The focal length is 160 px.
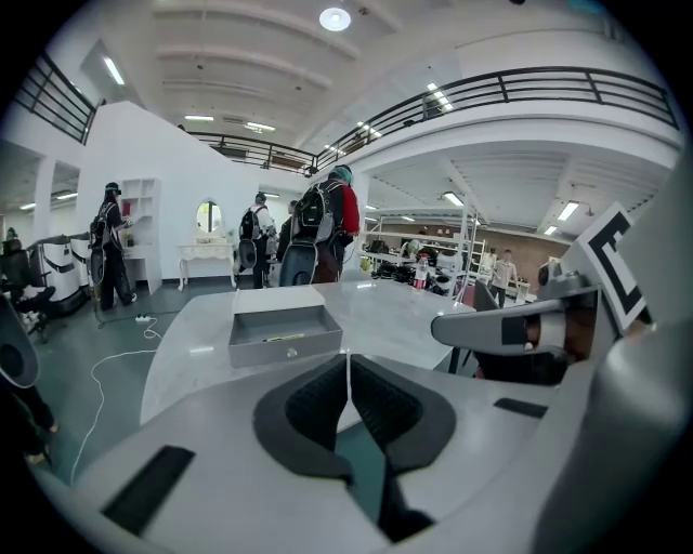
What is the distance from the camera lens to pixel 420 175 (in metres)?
3.129

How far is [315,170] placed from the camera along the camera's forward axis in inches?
184.06

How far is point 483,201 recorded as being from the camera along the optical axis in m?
3.518

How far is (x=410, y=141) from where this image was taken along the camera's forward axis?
1.944 meters

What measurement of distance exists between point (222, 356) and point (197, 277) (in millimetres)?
3242

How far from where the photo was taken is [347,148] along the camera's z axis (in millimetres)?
3621

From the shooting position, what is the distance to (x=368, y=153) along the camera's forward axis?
254.1 cm

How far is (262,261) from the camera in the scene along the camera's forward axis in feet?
8.461

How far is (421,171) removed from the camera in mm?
2929

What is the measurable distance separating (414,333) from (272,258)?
3.238 m

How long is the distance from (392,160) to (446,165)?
103.3 cm

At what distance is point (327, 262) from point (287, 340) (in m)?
1.042

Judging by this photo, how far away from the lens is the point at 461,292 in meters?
2.185

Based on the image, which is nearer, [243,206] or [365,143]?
[243,206]

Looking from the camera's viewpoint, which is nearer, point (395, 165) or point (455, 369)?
point (455, 369)

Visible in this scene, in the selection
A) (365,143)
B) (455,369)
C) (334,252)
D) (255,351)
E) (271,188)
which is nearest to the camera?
(255,351)

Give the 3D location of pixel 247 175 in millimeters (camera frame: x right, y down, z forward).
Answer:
(-1974, -2029, 2669)

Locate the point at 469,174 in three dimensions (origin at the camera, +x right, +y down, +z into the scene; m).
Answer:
(2.509, -2.089, 2.537)

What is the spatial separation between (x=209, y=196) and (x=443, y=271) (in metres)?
3.993

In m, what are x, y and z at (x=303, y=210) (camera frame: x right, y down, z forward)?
(-0.319, -0.501, 1.157)

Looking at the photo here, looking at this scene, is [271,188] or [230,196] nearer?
[230,196]

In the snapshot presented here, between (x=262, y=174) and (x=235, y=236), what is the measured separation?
2.089 m

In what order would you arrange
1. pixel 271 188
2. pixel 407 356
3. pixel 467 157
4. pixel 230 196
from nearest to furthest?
pixel 407 356 < pixel 467 157 < pixel 230 196 < pixel 271 188
